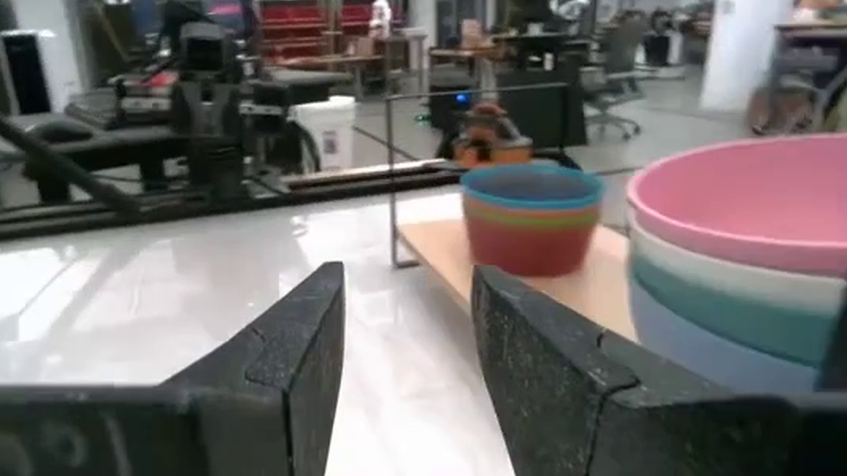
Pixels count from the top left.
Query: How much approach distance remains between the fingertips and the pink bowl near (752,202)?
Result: Estimated 17.7 centimetres.
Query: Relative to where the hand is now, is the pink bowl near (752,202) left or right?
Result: Right, as far as I can tell.
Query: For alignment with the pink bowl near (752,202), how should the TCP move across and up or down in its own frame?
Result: It's 21.4 centimetres to the right and 5.0 centimetres down in the gripper's frame.
